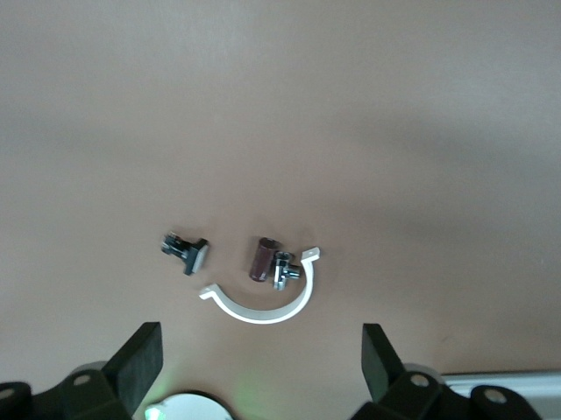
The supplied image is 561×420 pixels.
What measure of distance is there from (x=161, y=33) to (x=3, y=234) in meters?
0.404

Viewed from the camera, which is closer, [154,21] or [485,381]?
[154,21]

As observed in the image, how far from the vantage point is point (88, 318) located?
0.584m

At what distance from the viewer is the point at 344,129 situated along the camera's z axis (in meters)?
0.434

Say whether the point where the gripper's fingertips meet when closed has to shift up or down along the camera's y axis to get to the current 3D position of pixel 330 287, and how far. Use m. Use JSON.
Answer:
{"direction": "down", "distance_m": 0.052}

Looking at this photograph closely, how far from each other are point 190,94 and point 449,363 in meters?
0.588

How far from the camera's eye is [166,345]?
595 mm

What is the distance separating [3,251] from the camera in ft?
1.773

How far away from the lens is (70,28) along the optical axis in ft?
1.341

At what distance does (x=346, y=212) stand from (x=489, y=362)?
37.3 cm

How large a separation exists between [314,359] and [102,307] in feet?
1.222

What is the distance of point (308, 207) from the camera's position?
479mm

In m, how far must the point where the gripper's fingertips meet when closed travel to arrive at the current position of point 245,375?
0.507

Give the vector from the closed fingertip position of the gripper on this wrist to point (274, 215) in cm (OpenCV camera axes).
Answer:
(-0.2, -6.0, 32.2)

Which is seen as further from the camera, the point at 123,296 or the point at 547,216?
the point at 123,296

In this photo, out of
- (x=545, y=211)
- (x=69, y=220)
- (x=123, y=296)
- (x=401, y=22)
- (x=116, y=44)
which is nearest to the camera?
(x=401, y=22)

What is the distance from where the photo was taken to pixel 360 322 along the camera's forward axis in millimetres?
550

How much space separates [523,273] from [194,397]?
59.3 cm

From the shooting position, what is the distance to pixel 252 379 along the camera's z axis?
61.3cm

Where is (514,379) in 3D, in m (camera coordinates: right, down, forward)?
(0.384, 0.275, 0.558)

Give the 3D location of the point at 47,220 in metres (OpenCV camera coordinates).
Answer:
(-0.360, 0.011, 0.514)

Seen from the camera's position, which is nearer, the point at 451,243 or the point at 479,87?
the point at 479,87

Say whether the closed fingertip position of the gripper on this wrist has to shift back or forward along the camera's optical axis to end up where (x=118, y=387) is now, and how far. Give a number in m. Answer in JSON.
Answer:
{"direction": "back", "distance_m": 0.050}

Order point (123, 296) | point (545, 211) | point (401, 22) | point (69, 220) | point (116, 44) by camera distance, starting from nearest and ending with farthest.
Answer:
point (401, 22), point (116, 44), point (545, 211), point (69, 220), point (123, 296)

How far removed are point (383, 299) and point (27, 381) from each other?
690 millimetres

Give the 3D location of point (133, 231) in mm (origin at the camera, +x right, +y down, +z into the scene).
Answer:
(-226, 27, 512)

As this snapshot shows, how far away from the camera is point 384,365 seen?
0.377 ft
